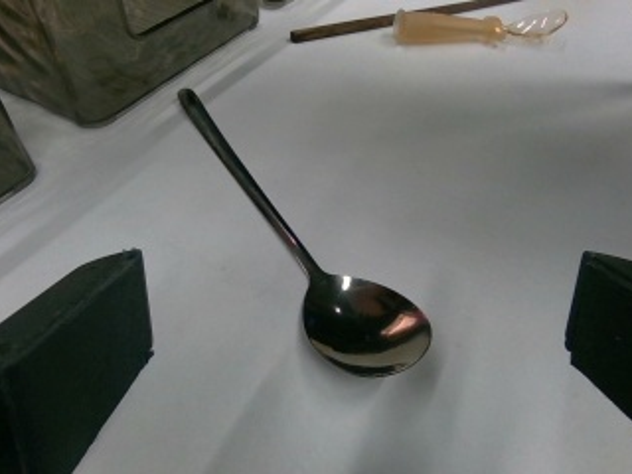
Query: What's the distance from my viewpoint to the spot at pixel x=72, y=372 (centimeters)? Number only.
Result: 6.4
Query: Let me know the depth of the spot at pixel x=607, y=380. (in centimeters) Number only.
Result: 7.4
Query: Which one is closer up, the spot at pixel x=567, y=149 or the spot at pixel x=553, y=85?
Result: spot at pixel x=567, y=149
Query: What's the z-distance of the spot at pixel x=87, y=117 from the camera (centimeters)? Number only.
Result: 20.3
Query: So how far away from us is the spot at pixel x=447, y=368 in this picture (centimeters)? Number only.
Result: 14.6
